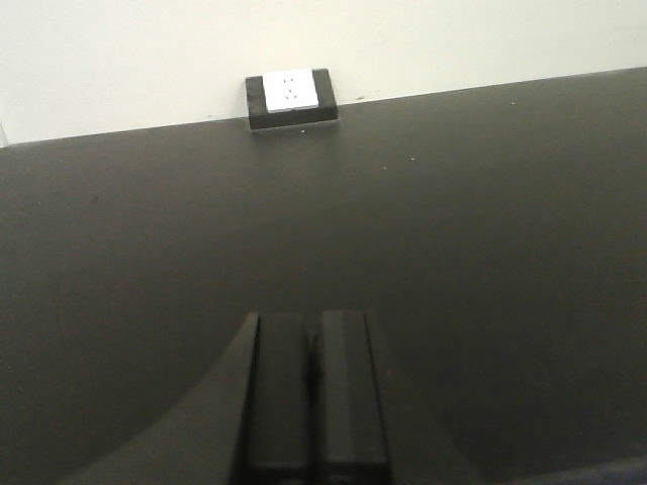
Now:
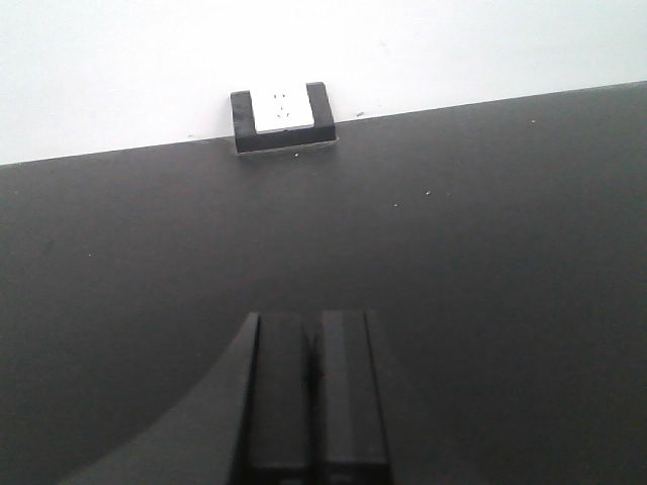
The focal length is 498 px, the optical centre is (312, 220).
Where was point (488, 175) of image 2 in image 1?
[466, 145]
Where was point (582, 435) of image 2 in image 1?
[505, 313]
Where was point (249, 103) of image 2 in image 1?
[261, 86]
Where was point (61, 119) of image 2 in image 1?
[97, 100]
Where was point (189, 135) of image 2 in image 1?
[208, 116]
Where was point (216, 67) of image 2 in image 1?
[233, 55]
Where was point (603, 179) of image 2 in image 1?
[562, 148]
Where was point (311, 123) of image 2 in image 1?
[316, 104]
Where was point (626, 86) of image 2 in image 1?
[602, 73]
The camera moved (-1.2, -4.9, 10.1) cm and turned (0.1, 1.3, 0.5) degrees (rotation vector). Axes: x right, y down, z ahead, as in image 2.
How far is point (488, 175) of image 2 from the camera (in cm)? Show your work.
Same point in image 1: (466, 145)
Lens distortion: small
Without the rotation = (466, 145) rotated by (-0.1, -1.3, -0.5) degrees = (453, 145)
Shift in x = 453 − 488 = -35 px
Pixels from centre = 453 − 312 = 141 px
Depth = (focal length × move right − pixels from centre × move ahead) / shift = (498 × (-1.2) − 141 × 10.1) / (-35) = (-597.6 − 1424.1) / (-35) = -2021.7 / (-35) = 57.8 cm
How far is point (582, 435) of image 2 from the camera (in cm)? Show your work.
Same point in image 1: (505, 313)
Lens distortion: small
Without the rotation = (505, 313) rotated by (-0.1, -1.3, -0.5) degrees = (493, 311)
Shift in y = 311 − 435 = -124 px
Pixels from centre = 311 − 220 = 91 px
Depth = (focal length × move down − pixels from centre × move ahead) / shift = (498 × (-4.9) − 91 × 10.1) / (-124) = (-2440.2 − 919.1) / (-124) = -3359.3 / (-124) = 27.1 cm
